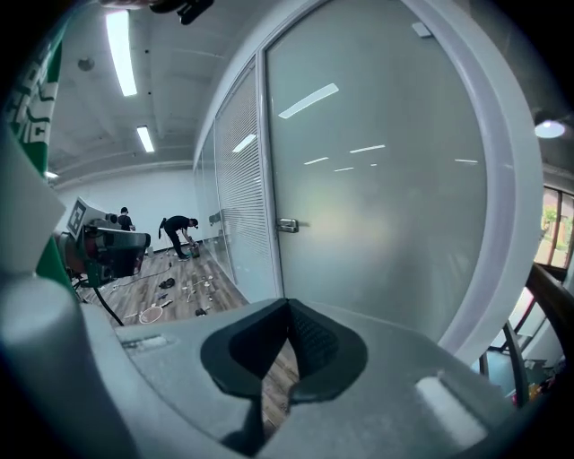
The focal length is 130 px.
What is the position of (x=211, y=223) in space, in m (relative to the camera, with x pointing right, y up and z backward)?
(-1.306, 0.090, -2.101)

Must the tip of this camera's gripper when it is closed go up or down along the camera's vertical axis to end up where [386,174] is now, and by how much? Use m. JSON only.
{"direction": "up", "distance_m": 0.209}

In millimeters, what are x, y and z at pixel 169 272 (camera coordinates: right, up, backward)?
(-2229, -823, -2002)

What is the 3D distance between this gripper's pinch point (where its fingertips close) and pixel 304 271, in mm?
593

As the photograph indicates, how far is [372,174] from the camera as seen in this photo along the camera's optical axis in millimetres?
355

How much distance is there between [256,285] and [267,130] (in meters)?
1.134

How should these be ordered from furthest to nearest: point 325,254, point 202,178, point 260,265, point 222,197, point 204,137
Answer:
point 202,178 → point 204,137 → point 222,197 → point 260,265 → point 325,254

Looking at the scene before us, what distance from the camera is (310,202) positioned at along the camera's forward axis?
0.562 meters

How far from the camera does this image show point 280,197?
0.700 metres

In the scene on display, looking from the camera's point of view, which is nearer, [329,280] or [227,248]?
[329,280]

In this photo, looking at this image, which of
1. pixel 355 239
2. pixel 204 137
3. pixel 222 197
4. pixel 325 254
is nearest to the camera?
pixel 355 239

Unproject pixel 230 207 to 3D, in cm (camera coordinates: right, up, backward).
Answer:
(-56.0, 20.4, -122.4)

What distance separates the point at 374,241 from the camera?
0.393 m

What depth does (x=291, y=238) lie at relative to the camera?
0.701 metres

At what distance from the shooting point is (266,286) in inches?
37.93

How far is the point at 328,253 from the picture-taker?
1.776 ft

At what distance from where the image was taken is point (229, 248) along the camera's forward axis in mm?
1525

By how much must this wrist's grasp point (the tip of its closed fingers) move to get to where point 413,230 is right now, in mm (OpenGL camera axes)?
(346, 48, -188)

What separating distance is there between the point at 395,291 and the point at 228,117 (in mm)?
1631

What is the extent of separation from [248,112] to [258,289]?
4.391ft

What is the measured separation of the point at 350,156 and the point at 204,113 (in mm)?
2655

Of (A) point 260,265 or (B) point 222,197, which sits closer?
(A) point 260,265

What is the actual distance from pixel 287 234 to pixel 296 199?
7.68 inches

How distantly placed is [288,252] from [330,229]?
1.009 feet

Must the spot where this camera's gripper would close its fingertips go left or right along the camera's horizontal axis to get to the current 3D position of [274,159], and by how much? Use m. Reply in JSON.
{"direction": "left", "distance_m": 0.068}

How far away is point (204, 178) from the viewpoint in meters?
2.038

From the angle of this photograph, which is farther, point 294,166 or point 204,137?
point 204,137
